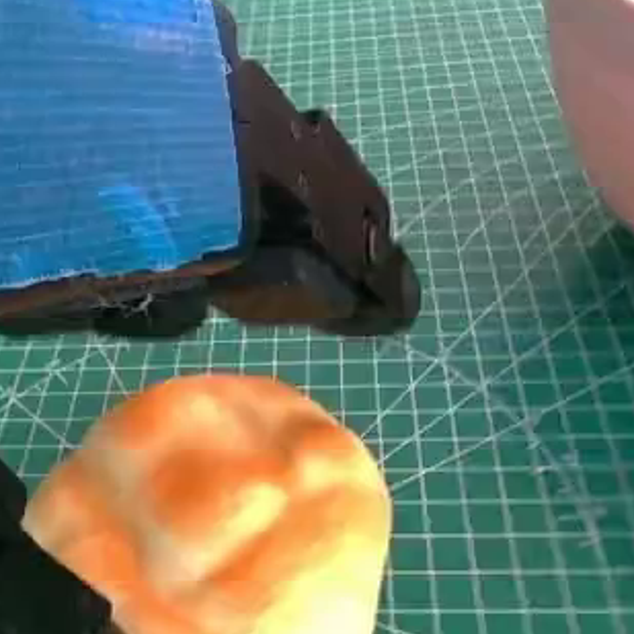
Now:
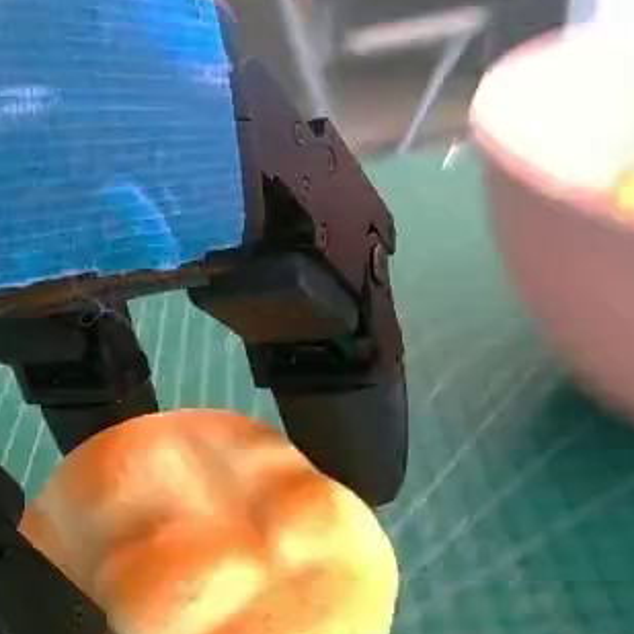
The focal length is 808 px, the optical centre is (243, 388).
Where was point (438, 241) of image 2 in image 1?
[485, 68]
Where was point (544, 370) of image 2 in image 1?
[587, 219]
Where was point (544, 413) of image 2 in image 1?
[581, 267]
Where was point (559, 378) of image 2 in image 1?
[602, 228]
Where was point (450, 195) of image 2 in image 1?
[505, 14]
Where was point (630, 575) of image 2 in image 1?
out of view
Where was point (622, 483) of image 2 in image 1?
out of view
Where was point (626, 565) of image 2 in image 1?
out of view
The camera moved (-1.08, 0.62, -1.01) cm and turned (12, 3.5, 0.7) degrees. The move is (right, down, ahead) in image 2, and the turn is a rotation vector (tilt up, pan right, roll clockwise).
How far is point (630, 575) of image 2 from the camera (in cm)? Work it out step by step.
Same point in image 1: out of view, so can't triangulate
Depth by eye ≈ 21.3 cm
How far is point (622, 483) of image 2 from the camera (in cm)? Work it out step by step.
Same point in image 1: out of view, so can't triangulate
Depth by eye ≈ 24.1 cm
